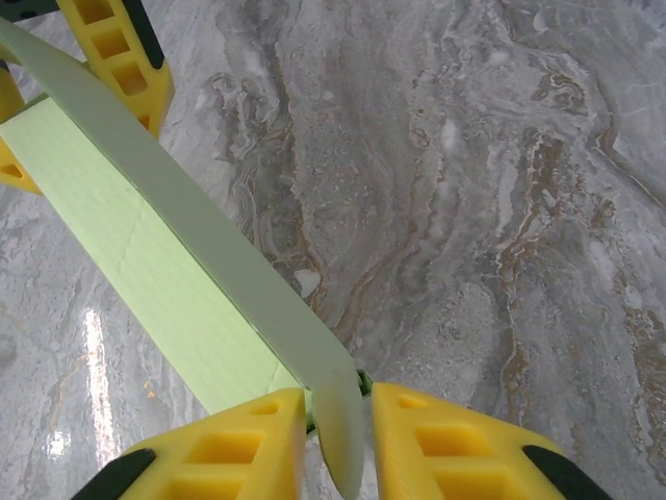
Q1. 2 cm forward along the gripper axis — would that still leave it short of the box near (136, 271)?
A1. Yes.

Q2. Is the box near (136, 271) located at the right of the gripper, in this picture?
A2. No.

